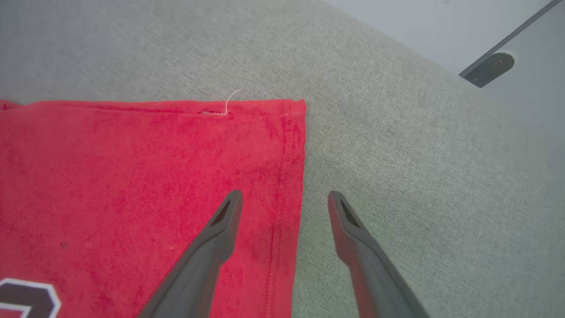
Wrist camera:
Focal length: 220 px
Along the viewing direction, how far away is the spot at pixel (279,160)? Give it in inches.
6.7
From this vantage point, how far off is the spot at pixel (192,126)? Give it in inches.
6.8
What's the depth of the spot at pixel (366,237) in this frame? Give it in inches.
3.1
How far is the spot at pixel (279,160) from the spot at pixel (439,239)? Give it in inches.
5.6
